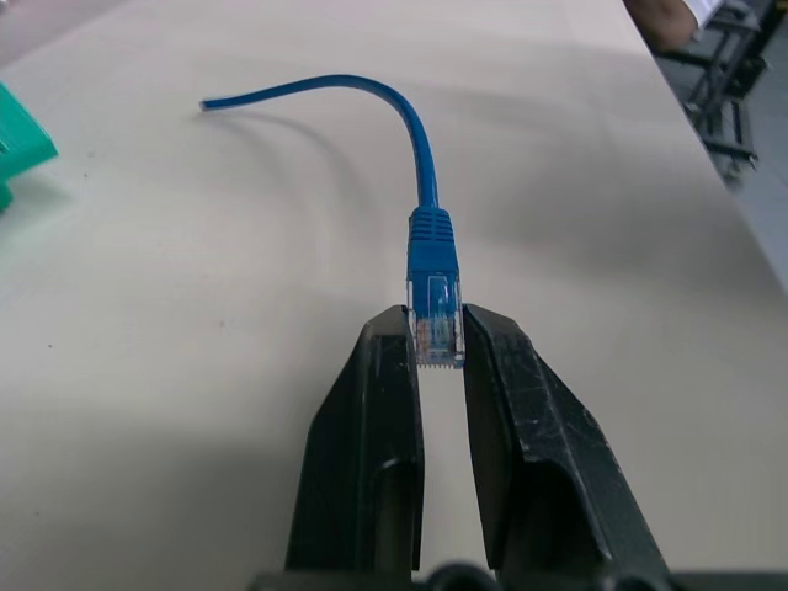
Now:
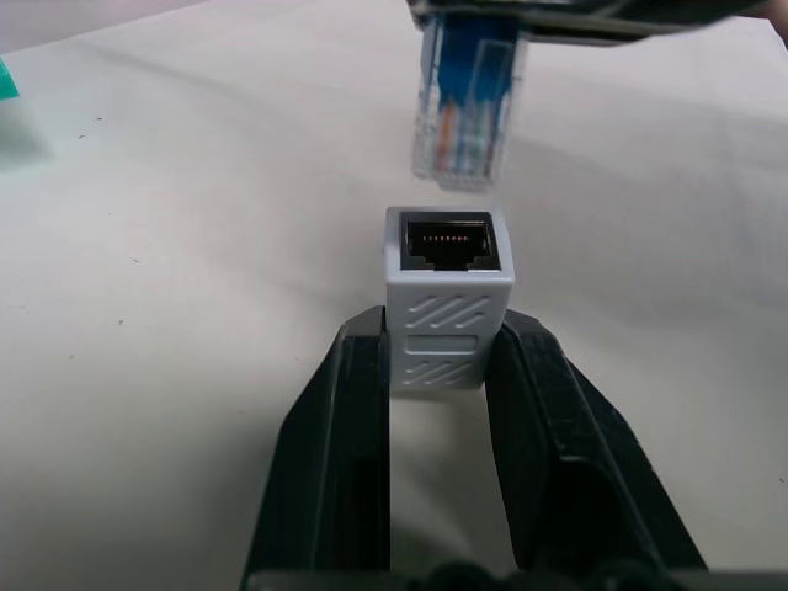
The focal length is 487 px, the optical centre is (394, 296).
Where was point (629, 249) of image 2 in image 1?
[556, 195]
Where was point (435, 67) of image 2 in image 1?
moved
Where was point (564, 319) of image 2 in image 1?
[528, 254]
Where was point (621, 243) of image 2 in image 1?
[549, 192]
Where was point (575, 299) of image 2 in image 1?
[531, 239]
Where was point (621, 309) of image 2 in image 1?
[561, 240]
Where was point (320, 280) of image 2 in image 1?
[358, 257]
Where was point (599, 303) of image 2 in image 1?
[546, 239]
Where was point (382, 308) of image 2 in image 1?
on the gripper
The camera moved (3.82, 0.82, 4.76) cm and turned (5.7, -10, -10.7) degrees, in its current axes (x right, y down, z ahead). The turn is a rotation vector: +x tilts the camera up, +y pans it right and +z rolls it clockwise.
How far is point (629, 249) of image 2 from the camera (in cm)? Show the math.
In image 1: (556, 195)
Lens distortion: small
Without the rotation = (556, 195) rotated by (-5.7, 10, 10.7) degrees = (667, 280)
Disparity in x = 667 - 629 = 38 px
Pixels from centre = 667 - 394 = 273 px
Depth = (focal length * move right - pixels from centre * move ahead) / disparity = (487 * 3.82 - 273 * 4.76) / 38 = (1860.34 - 1299.48) / 38 = 560.86 / 38 = 14.8 cm
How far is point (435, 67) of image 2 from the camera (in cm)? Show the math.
In image 1: it moved, so can't triangulate
Estimated depth ~ 6.6 cm
